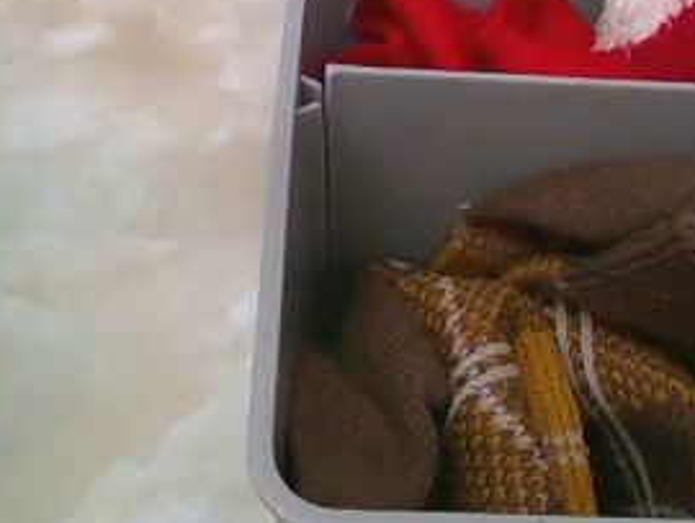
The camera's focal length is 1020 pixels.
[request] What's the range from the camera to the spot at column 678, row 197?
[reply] About 0.137 m
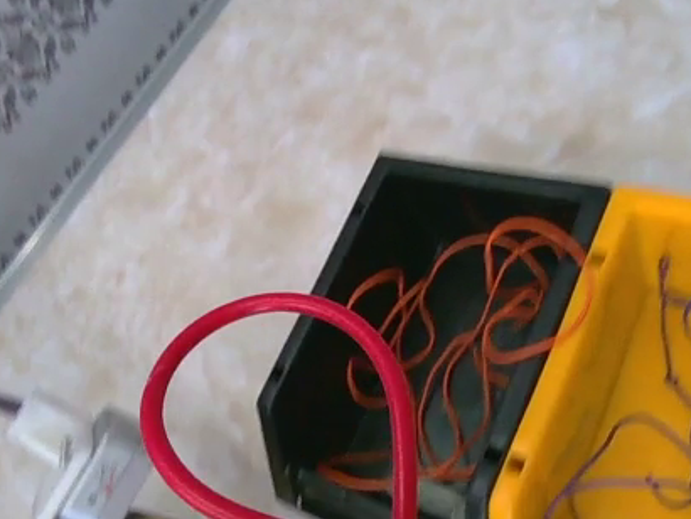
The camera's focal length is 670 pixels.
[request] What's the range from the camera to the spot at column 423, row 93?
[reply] About 0.462 m
